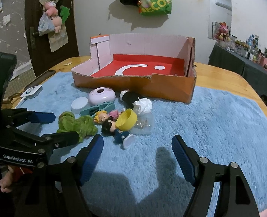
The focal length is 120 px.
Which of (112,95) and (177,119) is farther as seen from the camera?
(112,95)

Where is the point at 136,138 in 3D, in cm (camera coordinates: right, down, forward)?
(0.4, 4.1, 15.1)

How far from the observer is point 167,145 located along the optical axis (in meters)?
0.140

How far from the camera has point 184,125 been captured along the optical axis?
16.2 centimetres

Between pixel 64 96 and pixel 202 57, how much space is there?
4.633ft

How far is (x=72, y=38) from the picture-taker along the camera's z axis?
1281mm

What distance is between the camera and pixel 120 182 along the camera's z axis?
0.107 m

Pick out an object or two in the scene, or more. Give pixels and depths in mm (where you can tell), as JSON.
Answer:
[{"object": "wooden table", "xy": [222, 76], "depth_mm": 320}, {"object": "cable", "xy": [22, 99]}, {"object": "orange cardboard box", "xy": [156, 87], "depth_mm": 195}, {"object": "yellow cup", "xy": [127, 119], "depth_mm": 142}, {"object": "green plush", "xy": [78, 125], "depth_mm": 145}]

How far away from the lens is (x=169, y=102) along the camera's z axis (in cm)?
20.7

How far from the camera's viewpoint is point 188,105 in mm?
198

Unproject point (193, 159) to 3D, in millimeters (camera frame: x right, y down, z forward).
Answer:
(44, 38, 71)

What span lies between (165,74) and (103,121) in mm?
221

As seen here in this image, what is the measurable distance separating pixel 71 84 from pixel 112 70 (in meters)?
0.131

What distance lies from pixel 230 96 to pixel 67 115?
33.9cm

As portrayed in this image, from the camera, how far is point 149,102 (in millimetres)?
181

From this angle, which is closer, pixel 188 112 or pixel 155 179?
pixel 155 179

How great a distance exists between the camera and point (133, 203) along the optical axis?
8.8 centimetres

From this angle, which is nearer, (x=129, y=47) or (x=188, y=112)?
(x=188, y=112)
